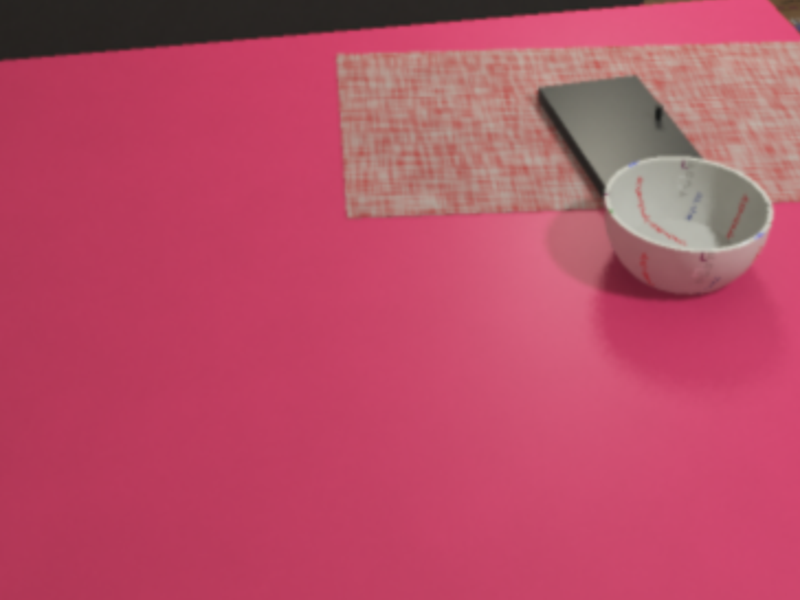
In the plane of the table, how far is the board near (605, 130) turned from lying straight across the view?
76°
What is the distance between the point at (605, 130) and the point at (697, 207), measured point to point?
11.0 cm
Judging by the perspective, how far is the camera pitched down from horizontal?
39°
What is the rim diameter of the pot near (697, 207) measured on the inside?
10.0 cm
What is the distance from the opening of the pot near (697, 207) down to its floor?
4.1 cm
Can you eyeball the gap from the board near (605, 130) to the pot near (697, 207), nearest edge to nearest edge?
1.5 cm
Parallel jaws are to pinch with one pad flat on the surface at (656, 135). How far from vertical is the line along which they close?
0°
